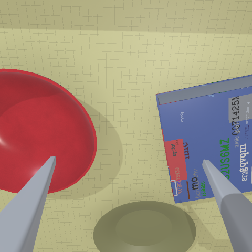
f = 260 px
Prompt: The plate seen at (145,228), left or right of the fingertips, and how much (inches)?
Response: 1.5 inches to the right

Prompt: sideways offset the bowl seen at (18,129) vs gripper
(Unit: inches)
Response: 5.1 inches to the left

